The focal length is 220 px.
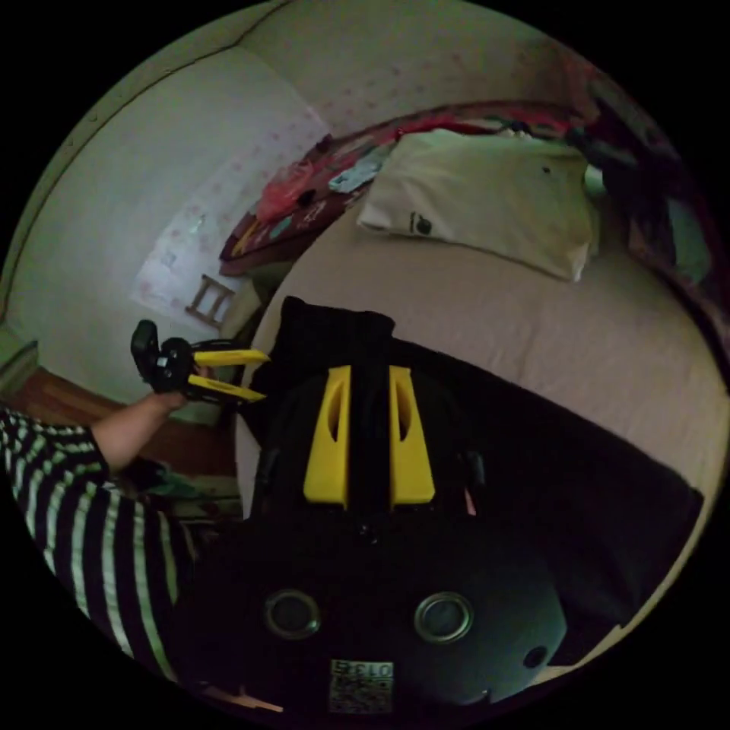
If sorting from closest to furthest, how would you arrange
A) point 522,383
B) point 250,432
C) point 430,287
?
point 522,383
point 430,287
point 250,432

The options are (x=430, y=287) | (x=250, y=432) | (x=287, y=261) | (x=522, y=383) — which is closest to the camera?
(x=522, y=383)

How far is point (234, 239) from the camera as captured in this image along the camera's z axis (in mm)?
1747

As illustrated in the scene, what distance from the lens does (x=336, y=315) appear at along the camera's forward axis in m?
0.414

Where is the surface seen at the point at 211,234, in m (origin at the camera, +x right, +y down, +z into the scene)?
(-1.607, -1.426, 1.585)

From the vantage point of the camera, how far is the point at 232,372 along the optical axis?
89.88 inches

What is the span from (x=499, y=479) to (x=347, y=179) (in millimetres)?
1337

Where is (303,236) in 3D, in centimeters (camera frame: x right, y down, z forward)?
(-33.4, -71.3, 95.8)

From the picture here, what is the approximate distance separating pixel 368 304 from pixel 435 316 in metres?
0.139

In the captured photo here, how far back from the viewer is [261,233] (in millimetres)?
1369

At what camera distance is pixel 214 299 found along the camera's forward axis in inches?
72.76

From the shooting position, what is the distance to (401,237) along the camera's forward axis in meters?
0.416

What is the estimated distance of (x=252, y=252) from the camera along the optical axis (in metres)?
1.382

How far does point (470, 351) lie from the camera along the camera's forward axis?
280 mm

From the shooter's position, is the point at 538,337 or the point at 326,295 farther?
the point at 326,295

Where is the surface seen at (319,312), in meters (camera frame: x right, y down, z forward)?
(-0.102, -0.129, 0.436)

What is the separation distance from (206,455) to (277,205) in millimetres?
2249

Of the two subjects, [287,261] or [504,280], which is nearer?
[504,280]

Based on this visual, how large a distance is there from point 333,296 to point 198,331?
2244 millimetres

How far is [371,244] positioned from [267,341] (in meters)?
0.379

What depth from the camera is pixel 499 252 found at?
282mm

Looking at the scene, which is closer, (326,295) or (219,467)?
(326,295)

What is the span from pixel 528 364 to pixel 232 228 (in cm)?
269.1
